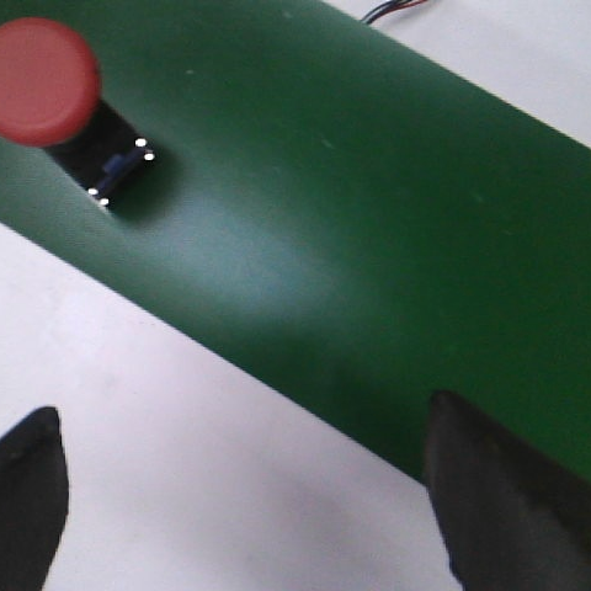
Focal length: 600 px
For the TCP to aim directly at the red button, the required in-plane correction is 5.4 centimeters to the left and 6.6 centimeters up.
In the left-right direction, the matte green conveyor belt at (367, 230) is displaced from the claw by 4.8 centimeters to the right.
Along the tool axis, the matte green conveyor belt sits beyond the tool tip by 13.9 centimeters.
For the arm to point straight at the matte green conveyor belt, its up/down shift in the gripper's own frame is 0.4 centimeters up.
